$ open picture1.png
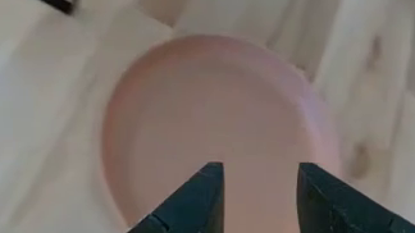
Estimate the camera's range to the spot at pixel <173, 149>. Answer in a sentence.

From the lens, the spot at pixel <173, 149> is about 31.5 cm away.

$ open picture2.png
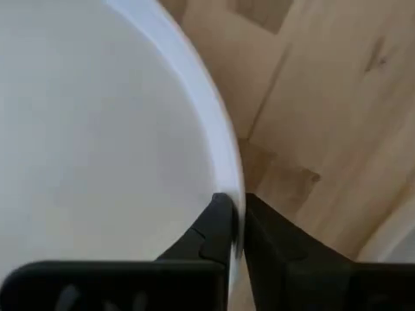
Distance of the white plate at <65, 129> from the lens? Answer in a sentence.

Relative to the camera, the white plate at <65, 129> sits at a depth of 10.9 cm.

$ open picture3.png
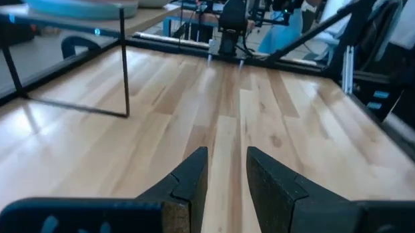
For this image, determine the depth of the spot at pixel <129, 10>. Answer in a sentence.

The spot at pixel <129, 10> has a depth from the camera of 38.9 cm.

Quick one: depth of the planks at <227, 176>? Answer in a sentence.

From where the picture was taken, the planks at <227, 176> are about 30.4 cm away.

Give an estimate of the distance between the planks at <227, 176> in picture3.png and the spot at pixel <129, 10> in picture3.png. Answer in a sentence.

Measured point to point, the planks at <227, 176> in picture3.png and the spot at pixel <129, 10> in picture3.png are 33.5 cm apart.

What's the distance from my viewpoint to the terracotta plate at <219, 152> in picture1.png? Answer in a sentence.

The depth at the terracotta plate at <219, 152> in picture1.png is 32.5 cm.

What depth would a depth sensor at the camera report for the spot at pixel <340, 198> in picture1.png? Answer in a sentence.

Seen from the camera, the spot at pixel <340, 198> in picture1.png lies at a depth of 8.3 cm.

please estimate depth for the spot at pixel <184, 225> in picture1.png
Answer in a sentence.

The spot at pixel <184, 225> in picture1.png is at a depth of 7.0 cm.

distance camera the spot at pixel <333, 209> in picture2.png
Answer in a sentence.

The depth of the spot at pixel <333, 209> in picture2.png is 12.4 cm.

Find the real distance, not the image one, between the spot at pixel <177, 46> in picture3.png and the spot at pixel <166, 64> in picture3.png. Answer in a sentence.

Taking depth into account, the spot at pixel <177, 46> in picture3.png and the spot at pixel <166, 64> in picture3.png are 14.1 cm apart.

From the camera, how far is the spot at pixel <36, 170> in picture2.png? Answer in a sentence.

Looking through the camera, the spot at pixel <36, 170> in picture2.png is about 11.3 cm away.

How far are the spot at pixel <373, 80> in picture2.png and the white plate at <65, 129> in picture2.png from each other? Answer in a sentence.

Going straight from the spot at pixel <373, 80> in picture2.png to the white plate at <65, 129> in picture2.png covers 12.3 cm.

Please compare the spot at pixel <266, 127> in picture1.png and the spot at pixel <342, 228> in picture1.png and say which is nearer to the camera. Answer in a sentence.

Comparing the spot at pixel <266, 127> in picture1.png with the spot at pixel <342, 228> in picture1.png, the nearer to the camera is the spot at pixel <342, 228> in picture1.png.

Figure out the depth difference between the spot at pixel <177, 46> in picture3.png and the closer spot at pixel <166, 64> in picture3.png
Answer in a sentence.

The additional distance from the camera to the spot at pixel <177, 46> in picture3.png, beyond the spot at pixel <166, 64> in picture3.png, is 10.7 cm.

